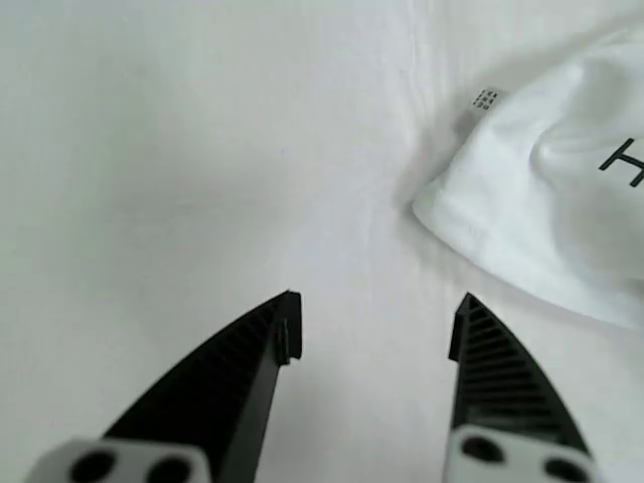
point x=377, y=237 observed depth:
23 cm
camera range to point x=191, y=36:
24 cm
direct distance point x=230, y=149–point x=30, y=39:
13 cm
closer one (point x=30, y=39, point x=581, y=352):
point x=581, y=352
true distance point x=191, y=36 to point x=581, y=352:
25 cm
